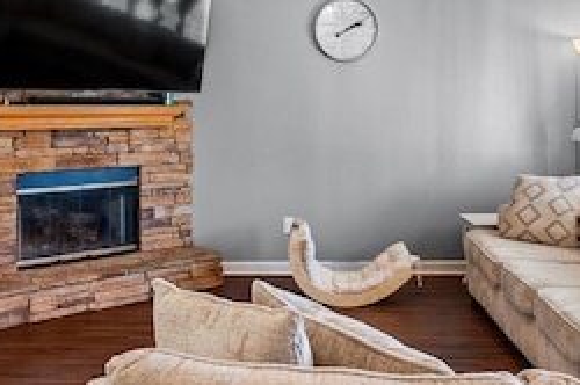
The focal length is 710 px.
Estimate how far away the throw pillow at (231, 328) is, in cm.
143.9
